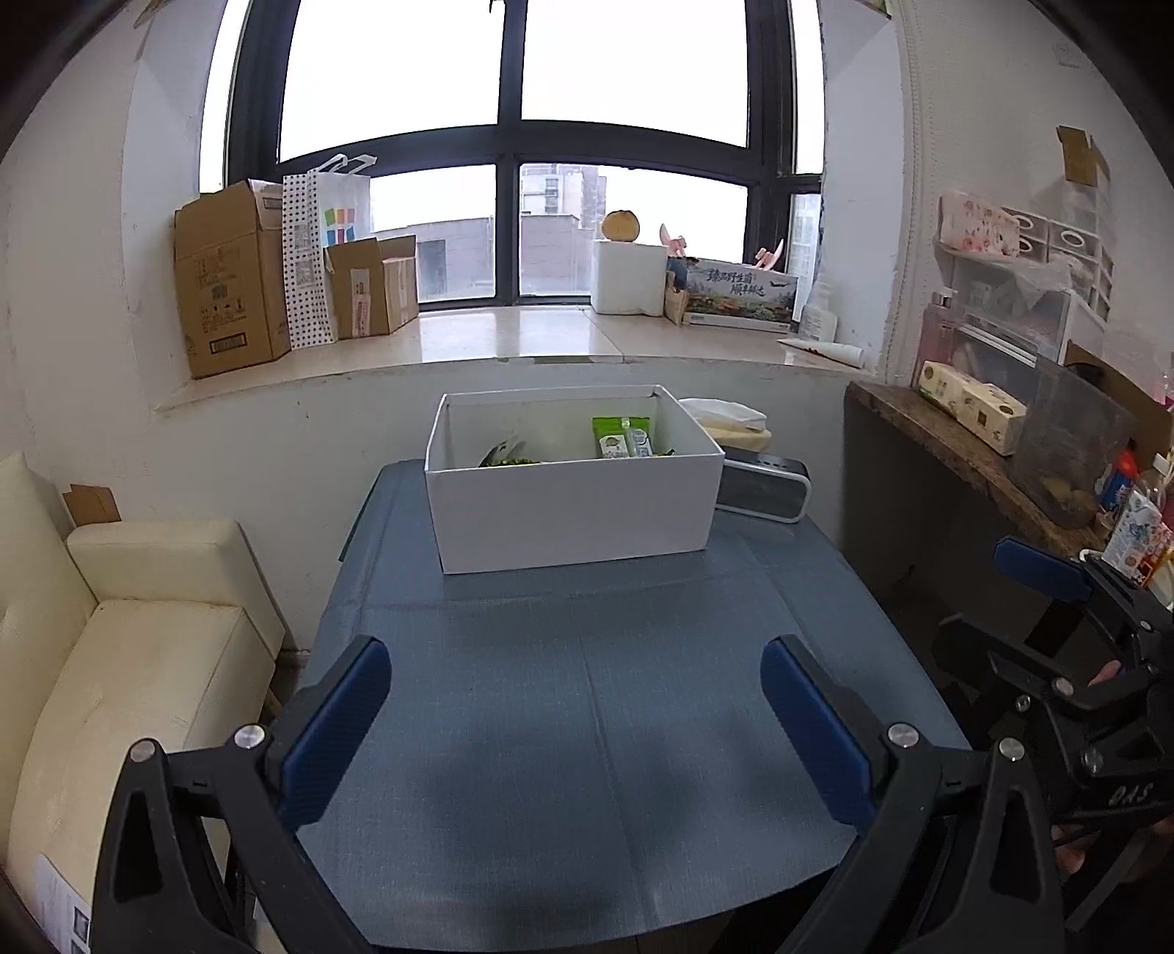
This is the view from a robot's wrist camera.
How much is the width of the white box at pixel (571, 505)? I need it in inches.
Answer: 11.1in
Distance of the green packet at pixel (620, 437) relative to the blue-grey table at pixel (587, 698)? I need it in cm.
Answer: 35.1cm
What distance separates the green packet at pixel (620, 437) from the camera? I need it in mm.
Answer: 581mm
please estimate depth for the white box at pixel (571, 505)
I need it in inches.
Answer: 16.5in
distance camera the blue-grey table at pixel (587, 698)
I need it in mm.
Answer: 330mm
